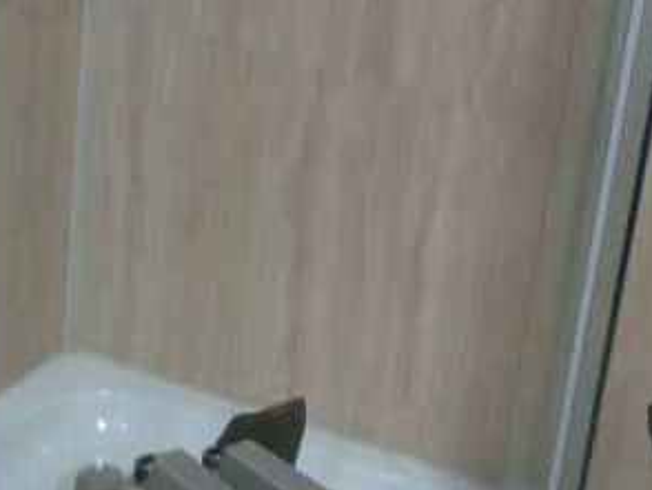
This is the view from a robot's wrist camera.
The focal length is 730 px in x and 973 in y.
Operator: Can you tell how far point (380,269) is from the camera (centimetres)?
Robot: Roughly 117.2 centimetres.
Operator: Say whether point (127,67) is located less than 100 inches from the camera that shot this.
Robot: yep
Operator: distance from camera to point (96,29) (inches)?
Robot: 48.6 inches.
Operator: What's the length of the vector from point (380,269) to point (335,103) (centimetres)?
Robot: They're about 21.2 centimetres apart.
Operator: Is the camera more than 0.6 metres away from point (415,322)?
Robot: yep
